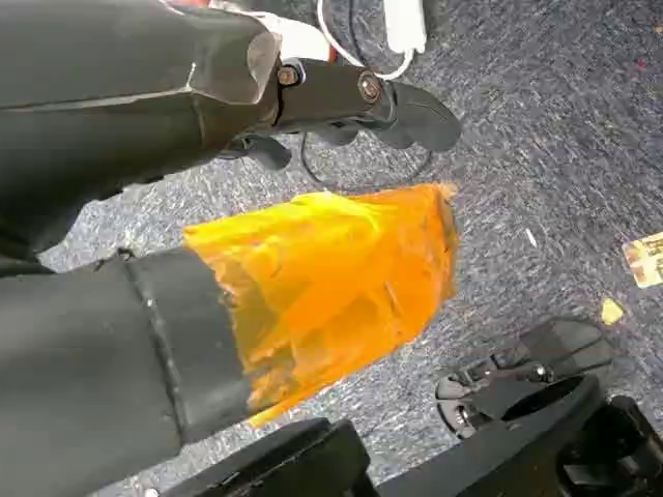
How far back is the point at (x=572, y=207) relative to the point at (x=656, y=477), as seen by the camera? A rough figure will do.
My estimate is 37 centimetres.
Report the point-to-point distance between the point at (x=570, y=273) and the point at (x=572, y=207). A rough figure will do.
Best guess: 8 centimetres.
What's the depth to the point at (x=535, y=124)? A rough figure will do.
58 centimetres, roughly.
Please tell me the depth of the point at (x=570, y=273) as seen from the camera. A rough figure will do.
Maybe 55 centimetres.
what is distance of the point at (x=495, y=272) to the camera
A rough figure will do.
That's 60 centimetres.
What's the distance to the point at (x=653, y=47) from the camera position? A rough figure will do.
Looks like 51 centimetres.
